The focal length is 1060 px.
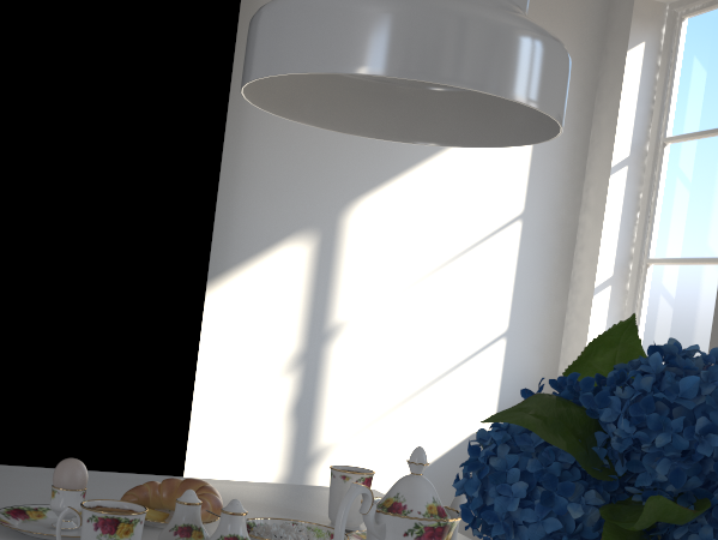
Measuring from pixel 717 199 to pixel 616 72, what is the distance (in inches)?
27.4

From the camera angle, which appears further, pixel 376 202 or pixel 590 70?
pixel 590 70

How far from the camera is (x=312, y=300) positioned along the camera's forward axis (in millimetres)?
3891

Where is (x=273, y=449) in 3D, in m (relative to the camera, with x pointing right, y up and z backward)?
(-0.31, -0.65, -3.84)

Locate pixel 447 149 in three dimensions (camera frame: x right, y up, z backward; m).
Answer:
(0.34, 0.45, -4.09)

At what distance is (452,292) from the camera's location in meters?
4.10

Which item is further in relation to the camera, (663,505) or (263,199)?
(263,199)

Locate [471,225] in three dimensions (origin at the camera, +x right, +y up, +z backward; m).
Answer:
(0.43, 0.17, -4.13)

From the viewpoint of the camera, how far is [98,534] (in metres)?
1.18

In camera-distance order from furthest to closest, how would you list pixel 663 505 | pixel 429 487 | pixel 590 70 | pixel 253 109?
pixel 590 70
pixel 253 109
pixel 429 487
pixel 663 505

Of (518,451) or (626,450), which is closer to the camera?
(626,450)

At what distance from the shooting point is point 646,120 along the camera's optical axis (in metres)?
4.20

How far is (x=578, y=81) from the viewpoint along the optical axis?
4292mm

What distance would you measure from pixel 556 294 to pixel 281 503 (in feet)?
8.45

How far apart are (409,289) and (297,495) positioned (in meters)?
2.09

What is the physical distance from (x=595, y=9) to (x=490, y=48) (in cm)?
342

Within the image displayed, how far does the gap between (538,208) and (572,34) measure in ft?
2.27

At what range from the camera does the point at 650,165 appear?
4176 millimetres

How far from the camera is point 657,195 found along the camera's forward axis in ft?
13.6

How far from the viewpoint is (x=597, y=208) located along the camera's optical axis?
419 cm

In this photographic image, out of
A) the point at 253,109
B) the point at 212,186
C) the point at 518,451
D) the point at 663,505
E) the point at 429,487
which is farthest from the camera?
the point at 253,109

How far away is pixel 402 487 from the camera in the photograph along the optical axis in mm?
1026

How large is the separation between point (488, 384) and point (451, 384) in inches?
6.4
